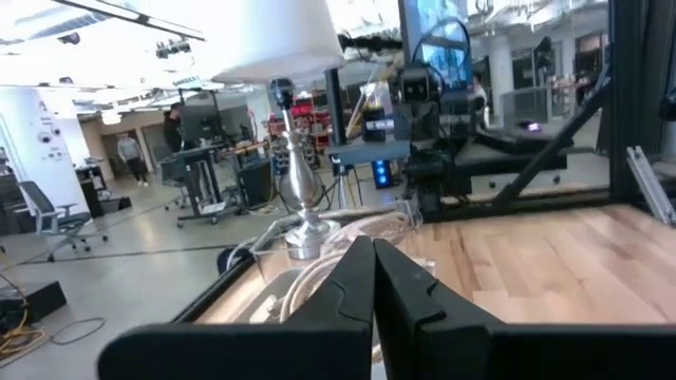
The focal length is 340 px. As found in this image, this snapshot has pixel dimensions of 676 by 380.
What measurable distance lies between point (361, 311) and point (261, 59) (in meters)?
0.563

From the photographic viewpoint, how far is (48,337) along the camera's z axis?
2619mm

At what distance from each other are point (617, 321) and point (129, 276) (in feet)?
13.444

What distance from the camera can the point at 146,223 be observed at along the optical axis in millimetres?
5461

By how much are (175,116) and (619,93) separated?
5120mm

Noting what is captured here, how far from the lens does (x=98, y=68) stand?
4990mm

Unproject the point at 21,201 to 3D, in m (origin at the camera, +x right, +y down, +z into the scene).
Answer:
(-4.262, 0.097, 4.520)

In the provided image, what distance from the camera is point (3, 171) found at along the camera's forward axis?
14.215ft

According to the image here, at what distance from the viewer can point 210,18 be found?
21.30 inches

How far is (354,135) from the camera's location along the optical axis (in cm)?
135.1

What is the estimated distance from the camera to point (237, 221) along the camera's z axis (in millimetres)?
4767

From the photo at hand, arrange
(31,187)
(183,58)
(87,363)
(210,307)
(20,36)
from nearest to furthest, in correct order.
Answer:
(210,307)
(87,363)
(20,36)
(31,187)
(183,58)

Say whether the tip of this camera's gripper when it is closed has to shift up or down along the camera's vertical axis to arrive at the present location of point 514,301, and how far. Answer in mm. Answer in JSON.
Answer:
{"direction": "down", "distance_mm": 113}

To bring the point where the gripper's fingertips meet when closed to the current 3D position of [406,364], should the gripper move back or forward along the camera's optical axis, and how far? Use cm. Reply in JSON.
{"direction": "back", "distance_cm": 4.2}

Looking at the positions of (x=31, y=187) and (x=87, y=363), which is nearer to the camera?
(x=87, y=363)

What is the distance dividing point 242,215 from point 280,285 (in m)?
4.797

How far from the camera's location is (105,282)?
3.488 meters

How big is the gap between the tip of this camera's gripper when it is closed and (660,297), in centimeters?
45.0

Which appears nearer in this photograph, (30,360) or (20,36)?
(30,360)

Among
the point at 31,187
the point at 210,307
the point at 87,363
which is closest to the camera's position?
the point at 210,307

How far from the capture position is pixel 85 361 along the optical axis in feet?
7.248

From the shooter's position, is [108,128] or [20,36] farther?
[108,128]

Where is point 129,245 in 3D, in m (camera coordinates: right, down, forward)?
(-2.834, 0.690, 4.545)

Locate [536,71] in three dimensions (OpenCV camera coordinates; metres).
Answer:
(2.268, -1.429, 3.954)

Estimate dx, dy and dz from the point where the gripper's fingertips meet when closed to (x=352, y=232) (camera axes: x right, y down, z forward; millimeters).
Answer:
(4, 30, 321)

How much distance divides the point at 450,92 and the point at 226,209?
506.2 centimetres

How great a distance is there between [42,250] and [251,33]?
18.373 ft
